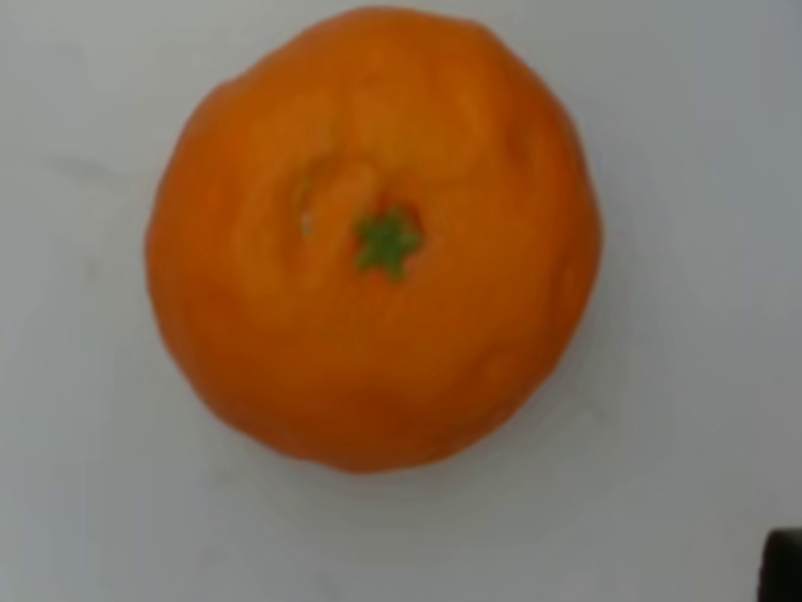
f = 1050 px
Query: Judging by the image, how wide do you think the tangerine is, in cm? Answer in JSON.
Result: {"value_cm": 7.2}
